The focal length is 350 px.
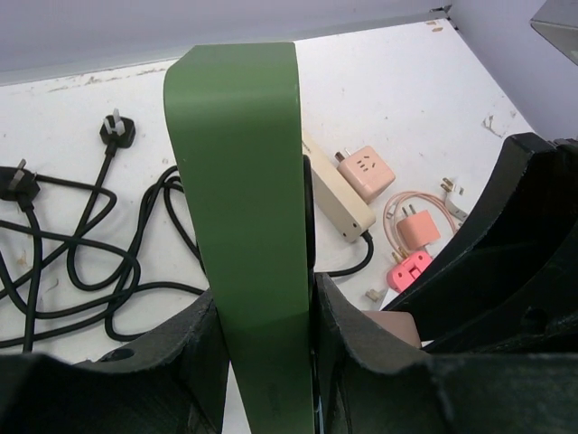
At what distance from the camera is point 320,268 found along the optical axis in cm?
43.4

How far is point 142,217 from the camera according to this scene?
0.387 meters

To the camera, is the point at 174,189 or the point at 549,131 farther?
the point at 549,131

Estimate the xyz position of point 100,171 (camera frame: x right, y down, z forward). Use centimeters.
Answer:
(-22.6, -5.6, 40.6)

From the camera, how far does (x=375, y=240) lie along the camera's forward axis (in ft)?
1.540

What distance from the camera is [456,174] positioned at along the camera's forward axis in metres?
0.554

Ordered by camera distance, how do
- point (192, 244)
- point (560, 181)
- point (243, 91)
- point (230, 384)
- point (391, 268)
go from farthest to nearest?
point (391, 268) > point (192, 244) > point (230, 384) > point (560, 181) > point (243, 91)

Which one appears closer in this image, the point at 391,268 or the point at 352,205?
the point at 352,205

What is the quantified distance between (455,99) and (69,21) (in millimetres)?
601

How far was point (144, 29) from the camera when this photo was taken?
0.486 meters

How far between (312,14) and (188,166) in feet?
2.056

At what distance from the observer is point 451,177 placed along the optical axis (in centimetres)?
54.5

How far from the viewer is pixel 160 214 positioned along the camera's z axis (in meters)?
0.411

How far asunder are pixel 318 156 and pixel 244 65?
369mm

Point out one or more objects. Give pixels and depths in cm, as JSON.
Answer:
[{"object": "beige strip", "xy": [339, 194], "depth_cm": 42.8}, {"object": "socket", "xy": [238, 200], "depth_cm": 8.4}]

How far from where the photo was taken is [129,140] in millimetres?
429

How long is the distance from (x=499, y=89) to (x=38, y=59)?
2.497 ft

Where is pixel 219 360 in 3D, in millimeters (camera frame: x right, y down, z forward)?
(-23, 42, 106)
